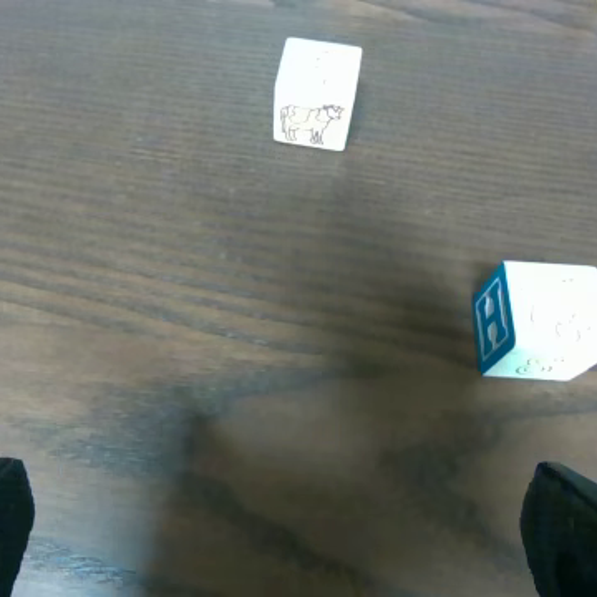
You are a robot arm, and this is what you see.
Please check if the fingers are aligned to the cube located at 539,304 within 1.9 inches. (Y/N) N
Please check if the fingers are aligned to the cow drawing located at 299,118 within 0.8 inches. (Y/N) N
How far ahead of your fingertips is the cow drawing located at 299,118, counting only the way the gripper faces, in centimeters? 15.3 centimeters
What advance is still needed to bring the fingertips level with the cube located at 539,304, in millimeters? 77 millimeters
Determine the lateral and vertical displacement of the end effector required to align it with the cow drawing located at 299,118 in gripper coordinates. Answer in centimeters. 1.1 centimeters right; 4.3 centimeters up
